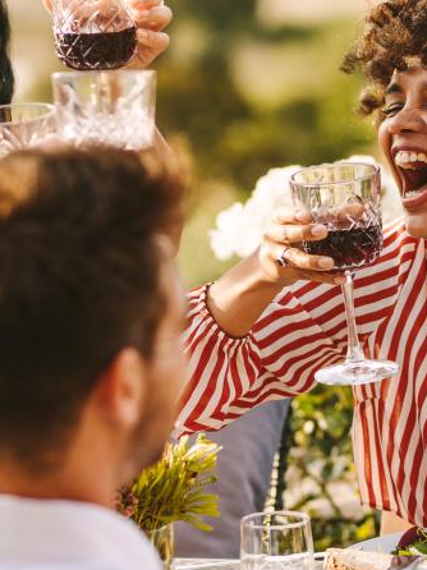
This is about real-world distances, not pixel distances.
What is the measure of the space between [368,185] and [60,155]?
1.44 m

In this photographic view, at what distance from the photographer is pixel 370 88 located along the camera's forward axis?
3.47 m

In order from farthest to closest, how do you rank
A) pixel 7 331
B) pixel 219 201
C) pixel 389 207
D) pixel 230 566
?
pixel 219 201 → pixel 389 207 → pixel 230 566 → pixel 7 331

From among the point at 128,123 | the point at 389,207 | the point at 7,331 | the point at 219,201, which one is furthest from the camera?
the point at 219,201

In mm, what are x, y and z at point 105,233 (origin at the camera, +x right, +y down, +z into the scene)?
(-94, -45, 1375)

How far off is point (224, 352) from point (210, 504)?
2.46 ft

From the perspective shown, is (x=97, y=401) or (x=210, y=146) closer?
(x=97, y=401)

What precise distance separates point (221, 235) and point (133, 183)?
289 cm

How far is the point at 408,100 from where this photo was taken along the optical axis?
333 centimetres

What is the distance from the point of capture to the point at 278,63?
29.4ft

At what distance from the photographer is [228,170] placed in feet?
28.9

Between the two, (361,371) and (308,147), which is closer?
(361,371)

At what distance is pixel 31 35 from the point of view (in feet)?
29.1

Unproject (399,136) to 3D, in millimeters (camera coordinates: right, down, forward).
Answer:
(391, -313, 3335)

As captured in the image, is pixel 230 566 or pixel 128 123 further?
pixel 230 566

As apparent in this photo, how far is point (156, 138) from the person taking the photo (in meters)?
2.44

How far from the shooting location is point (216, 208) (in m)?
8.49

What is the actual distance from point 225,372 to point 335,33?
5.78 metres

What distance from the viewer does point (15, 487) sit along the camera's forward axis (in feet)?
4.64

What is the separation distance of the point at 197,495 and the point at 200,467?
1.8 inches

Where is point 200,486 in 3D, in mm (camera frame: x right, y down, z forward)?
(-23, 342, 2688)

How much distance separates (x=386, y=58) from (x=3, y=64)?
2.94 feet

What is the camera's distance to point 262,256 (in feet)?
9.93
